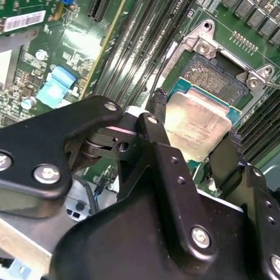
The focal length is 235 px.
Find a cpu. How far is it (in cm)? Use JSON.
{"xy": [196, 120], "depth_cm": 14.2}
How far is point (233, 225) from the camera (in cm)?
8.3
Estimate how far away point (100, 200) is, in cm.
28.4
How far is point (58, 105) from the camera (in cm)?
19.7
